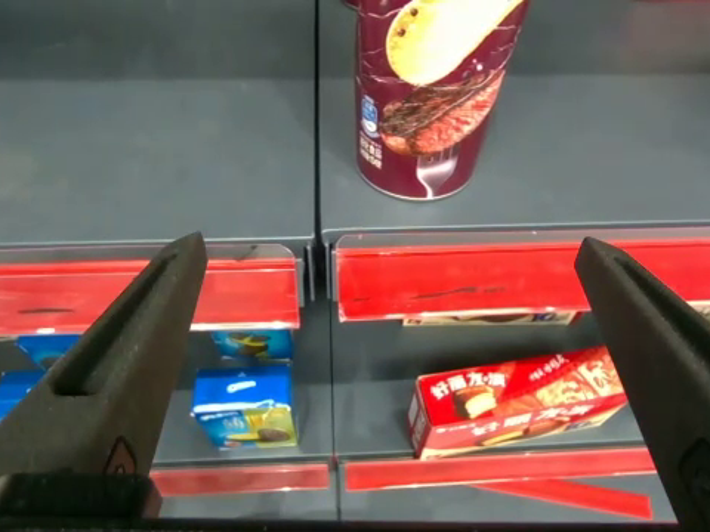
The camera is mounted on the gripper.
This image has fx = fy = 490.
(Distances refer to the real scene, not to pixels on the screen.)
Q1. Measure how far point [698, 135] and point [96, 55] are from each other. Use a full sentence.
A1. Point [698, 135] and point [96, 55] sit about 15.3 in from each other.

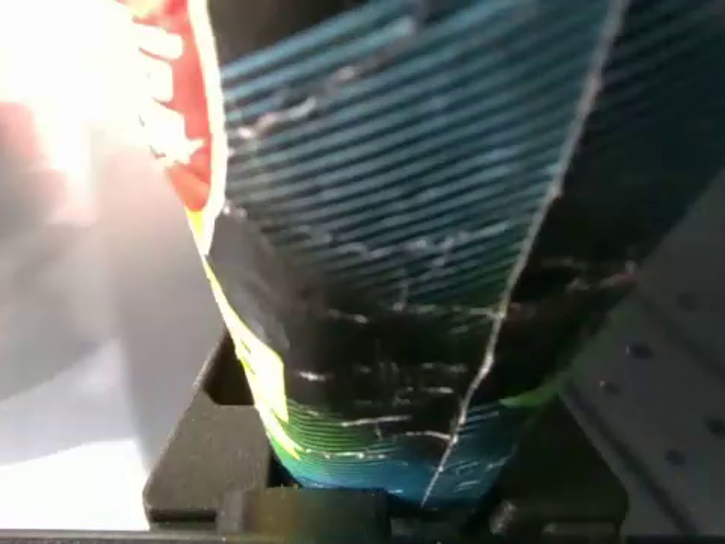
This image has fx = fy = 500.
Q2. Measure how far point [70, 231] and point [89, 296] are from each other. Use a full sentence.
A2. Point [70, 231] and point [89, 296] sit about 2.0 in from each other.

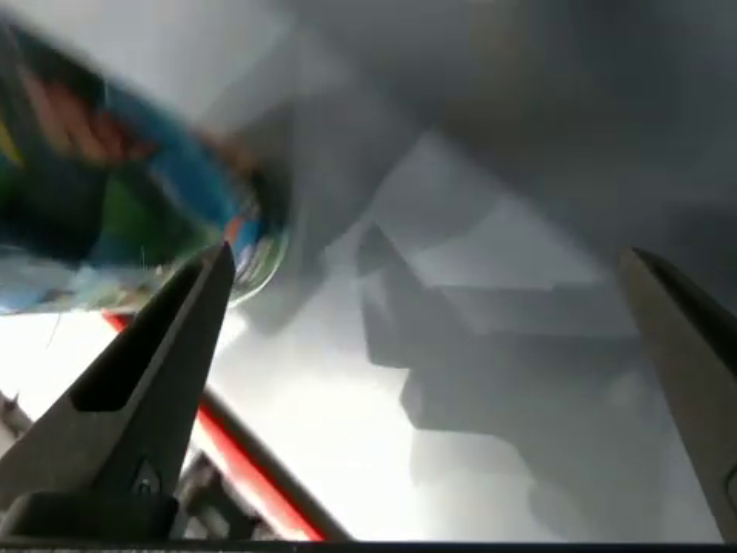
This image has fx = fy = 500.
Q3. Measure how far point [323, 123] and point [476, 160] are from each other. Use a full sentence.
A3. Point [323, 123] and point [476, 160] sit about 2.7 in from each other.

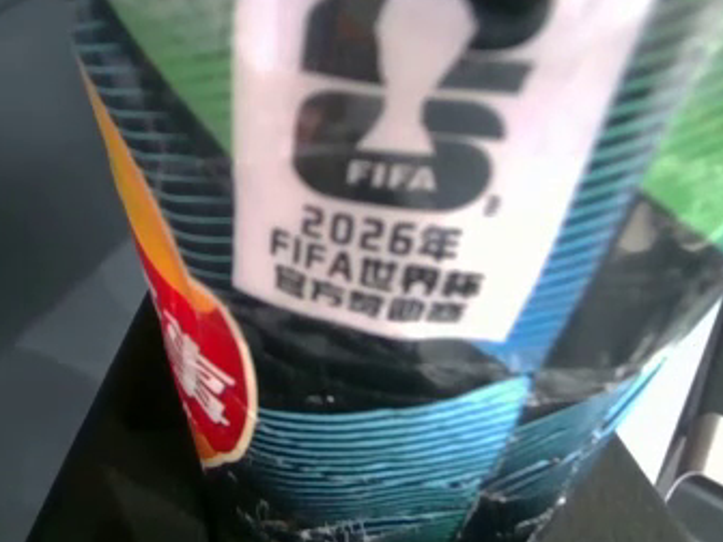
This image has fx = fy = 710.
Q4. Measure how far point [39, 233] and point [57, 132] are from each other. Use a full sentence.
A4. Point [39, 233] and point [57, 132] sit about 2.5 in from each other.

